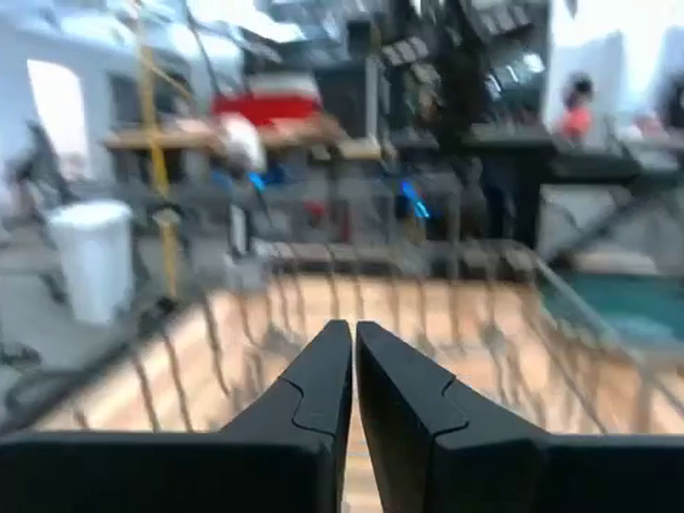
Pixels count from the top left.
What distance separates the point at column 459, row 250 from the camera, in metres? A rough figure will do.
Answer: Looks like 0.76 metres.
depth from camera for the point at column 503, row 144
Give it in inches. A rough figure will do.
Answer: About 48 inches from the camera.
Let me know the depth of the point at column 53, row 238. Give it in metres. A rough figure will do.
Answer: 2.44 metres from the camera.
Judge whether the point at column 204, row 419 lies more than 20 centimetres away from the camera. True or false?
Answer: True.
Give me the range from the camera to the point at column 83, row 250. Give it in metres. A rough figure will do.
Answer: It's roughly 2.41 metres from the lens.
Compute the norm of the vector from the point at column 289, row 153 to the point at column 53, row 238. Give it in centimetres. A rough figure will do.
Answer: Roughly 139 centimetres.
